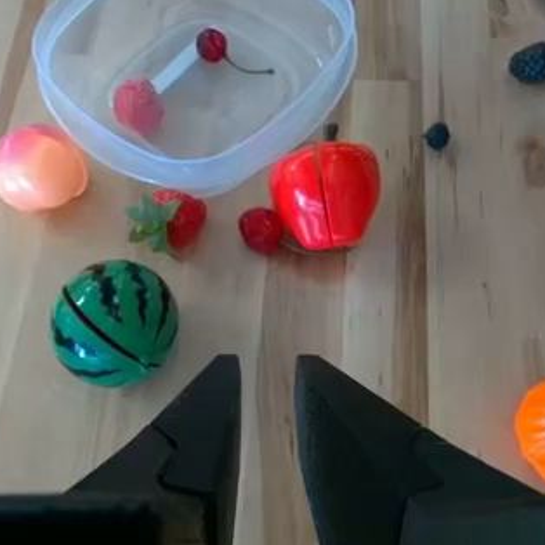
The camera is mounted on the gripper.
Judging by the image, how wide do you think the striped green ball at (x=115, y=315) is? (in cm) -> about 5.9 centimeters
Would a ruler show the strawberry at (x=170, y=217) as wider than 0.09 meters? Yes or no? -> no
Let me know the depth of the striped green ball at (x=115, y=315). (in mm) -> about 251 millimeters
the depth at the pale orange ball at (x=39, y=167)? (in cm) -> about 31.0 centimeters
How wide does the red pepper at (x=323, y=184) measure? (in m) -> about 0.056 meters
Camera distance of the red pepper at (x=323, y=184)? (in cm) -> about 28.1 centimeters
